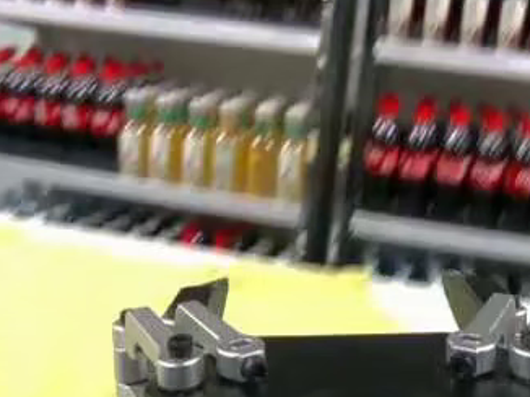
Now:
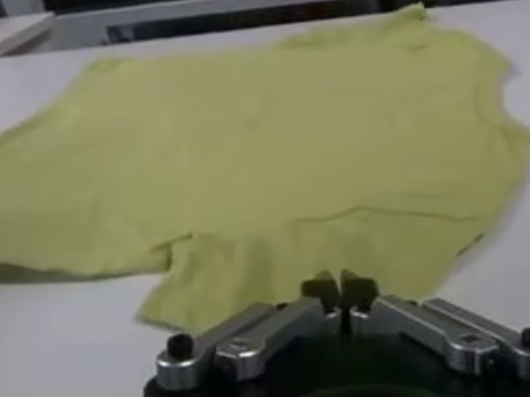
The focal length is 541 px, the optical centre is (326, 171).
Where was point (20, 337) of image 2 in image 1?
out of view
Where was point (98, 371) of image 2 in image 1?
out of view
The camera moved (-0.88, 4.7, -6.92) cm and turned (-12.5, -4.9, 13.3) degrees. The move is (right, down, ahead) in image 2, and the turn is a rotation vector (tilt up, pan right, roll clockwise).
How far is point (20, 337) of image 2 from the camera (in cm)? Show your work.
Same point in image 1: out of view, so can't triangulate
Depth by eye ≈ 32.4 cm
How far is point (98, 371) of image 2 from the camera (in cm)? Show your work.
Same point in image 1: out of view, so can't triangulate
Depth by eye ≈ 29.2 cm
